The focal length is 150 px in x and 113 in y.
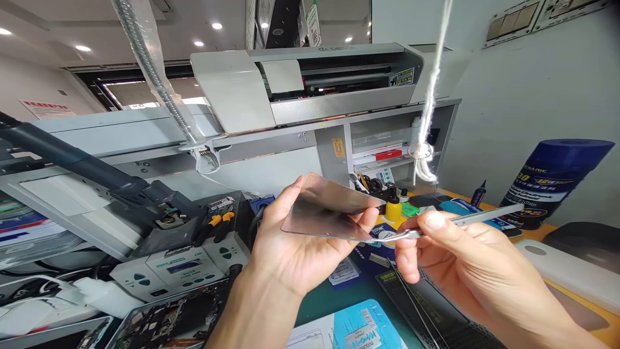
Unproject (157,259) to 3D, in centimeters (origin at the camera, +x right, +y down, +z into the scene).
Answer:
(-24.9, 18.7, 25.8)

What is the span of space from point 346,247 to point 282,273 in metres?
0.066

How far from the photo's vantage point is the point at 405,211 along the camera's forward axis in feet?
1.427

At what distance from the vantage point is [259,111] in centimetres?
25.5

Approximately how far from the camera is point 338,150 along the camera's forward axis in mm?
383

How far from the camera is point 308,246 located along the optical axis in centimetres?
15.4

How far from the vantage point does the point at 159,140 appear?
26.2cm

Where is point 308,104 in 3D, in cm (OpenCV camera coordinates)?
(0.2, -16.7, 27.8)

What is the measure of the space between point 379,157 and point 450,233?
0.313 m

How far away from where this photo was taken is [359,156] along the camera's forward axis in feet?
1.278

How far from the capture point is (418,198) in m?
0.475

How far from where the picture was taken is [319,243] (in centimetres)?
16.0

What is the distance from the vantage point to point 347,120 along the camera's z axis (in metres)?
0.315

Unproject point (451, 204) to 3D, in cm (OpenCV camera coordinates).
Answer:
(38.0, 10.4, 40.9)
